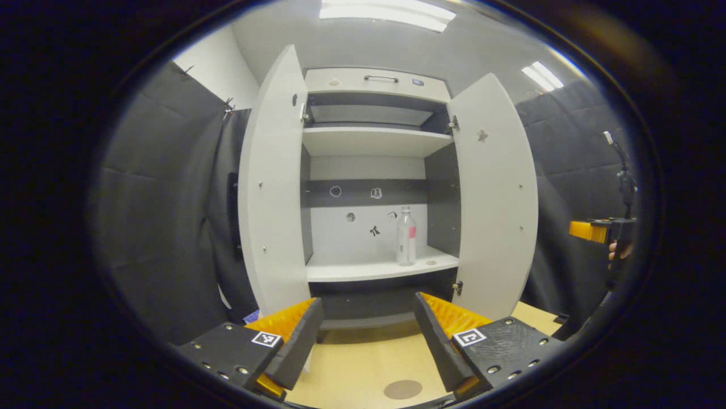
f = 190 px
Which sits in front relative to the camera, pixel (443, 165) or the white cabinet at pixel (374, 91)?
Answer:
The white cabinet at pixel (374, 91)
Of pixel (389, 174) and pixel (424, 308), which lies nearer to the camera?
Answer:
Pixel (424, 308)
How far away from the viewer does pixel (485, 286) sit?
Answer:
About 14 in
